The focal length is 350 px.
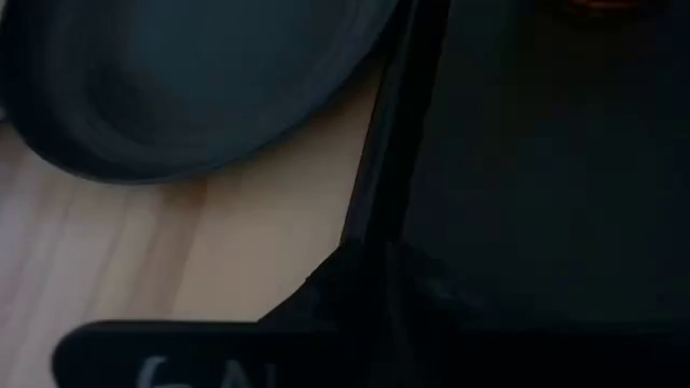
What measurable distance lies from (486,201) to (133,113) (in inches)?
8.15

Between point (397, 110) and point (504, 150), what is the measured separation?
52mm

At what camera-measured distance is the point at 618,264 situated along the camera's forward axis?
5.36 inches

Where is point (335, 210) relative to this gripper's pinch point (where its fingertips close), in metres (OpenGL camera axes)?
(-0.016, 0.013, -0.060)

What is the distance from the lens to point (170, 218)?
190 mm

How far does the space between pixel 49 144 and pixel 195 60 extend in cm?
9.2

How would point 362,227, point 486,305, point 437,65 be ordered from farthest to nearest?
point 437,65, point 362,227, point 486,305

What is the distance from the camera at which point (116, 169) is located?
0.599 feet

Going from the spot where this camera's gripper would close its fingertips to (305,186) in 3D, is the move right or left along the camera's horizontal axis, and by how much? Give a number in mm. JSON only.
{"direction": "left", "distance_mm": 31}

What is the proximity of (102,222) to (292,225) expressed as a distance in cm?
11.8

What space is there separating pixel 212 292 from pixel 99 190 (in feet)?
0.335

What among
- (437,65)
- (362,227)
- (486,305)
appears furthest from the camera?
(437,65)

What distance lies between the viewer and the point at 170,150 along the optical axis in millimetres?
192

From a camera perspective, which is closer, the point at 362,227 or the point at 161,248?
the point at 362,227

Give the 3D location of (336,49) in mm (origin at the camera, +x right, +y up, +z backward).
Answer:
(-6, 81, -189)

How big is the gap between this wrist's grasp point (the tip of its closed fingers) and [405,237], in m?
0.051

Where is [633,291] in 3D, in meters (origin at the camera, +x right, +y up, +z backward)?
(0.110, -0.036, -0.132)

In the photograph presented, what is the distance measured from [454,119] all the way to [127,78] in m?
0.203

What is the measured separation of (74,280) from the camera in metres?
0.195

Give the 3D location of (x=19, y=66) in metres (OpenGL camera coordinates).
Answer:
(-0.202, 0.081, -0.213)

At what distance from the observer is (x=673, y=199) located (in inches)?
5.45

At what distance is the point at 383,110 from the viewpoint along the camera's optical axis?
0.163 meters

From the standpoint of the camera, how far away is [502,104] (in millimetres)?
165

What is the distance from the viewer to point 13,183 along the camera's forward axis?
0.225 metres

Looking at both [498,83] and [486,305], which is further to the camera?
[498,83]

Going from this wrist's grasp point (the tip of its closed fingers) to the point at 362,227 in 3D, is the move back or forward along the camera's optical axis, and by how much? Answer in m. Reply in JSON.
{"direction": "forward", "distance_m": 0.033}

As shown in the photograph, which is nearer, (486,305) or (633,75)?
(486,305)
